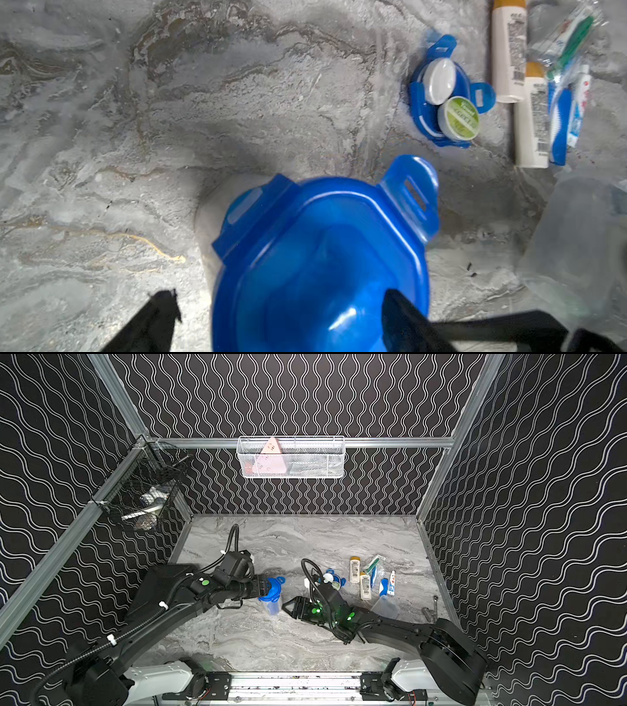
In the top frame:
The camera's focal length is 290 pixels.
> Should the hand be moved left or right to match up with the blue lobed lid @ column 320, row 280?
right
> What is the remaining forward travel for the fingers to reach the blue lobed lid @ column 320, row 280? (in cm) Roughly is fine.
1
